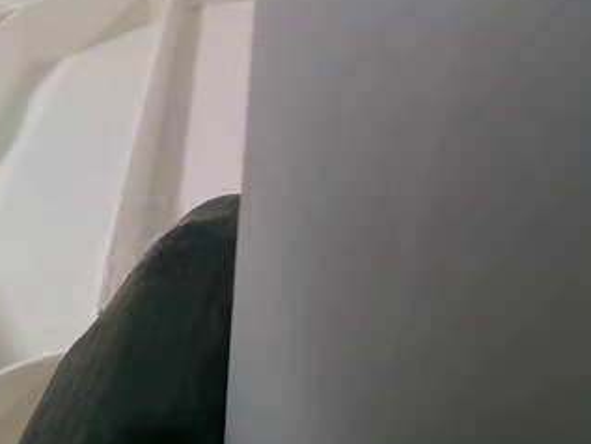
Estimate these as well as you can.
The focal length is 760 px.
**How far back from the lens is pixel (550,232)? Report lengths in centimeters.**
5.6 cm

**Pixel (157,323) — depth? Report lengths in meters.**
0.064 m

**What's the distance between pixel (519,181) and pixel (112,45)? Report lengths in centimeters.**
38.4 cm

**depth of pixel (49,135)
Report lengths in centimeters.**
32.5 cm

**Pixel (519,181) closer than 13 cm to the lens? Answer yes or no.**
yes

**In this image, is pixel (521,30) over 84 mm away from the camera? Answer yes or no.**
no

